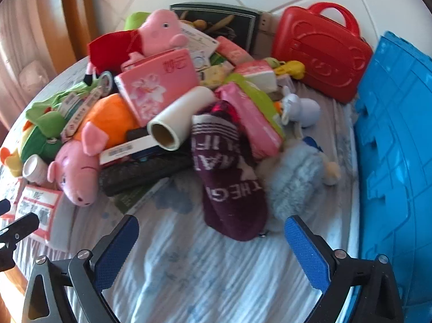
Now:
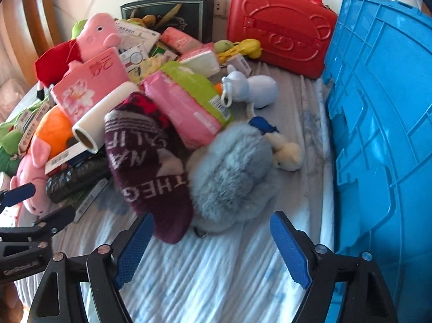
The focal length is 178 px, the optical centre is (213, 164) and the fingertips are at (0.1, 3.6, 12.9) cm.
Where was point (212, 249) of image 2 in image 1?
[269, 247]
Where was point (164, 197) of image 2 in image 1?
[246, 199]
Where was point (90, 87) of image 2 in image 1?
[162, 83]
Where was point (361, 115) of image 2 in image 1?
[390, 147]
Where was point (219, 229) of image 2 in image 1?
[280, 229]
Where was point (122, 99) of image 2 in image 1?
[205, 104]
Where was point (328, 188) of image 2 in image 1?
[355, 201]
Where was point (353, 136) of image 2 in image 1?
[382, 162]
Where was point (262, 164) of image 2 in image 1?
[319, 178]
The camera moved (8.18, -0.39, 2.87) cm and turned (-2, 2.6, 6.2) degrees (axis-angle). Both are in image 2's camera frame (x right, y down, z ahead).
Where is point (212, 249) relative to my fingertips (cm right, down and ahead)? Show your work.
Same point in image 1: (269, 247)
Lens distortion: too large to triangulate
Depth by eye: about 19.9 cm
Right of the camera: about -0.1 cm
Down from the camera: about 10.3 cm
From the fingertips = (right, down, depth) - fingertips = (-0.1, 10.3, 19.9) - (0.1, 3.6, 12.9) = (-0.2, 6.7, 7.0) cm
Between the fingers? no
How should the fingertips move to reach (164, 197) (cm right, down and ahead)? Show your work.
Same point in image 1: (246, 199)
Lens distortion: small
With the camera's turn undone = (246, 199) rotated by (2, -2.6, -6.2) degrees = (241, 189)
Shift in x = 241 - 164 = 77 px
Pixels from centre = 241 - 213 = 28 px
Depth = (focal length * move right - pixels from centre * move ahead) / shift = (178 * 8.18 - 28 * 2.87) / 77 = (1456.04 - 80.36) / 77 = 1375.68 / 77 = 17.9 cm
Right of the camera: about -5.1 cm
Down from the camera: about 3.5 cm
From the fingertips = (right, down, depth) - fingertips = (-5.1, 3.5, 17.9) - (0.1, 3.6, 12.9) = (-5.2, -0.1, 5.0) cm
Between the fingers? no
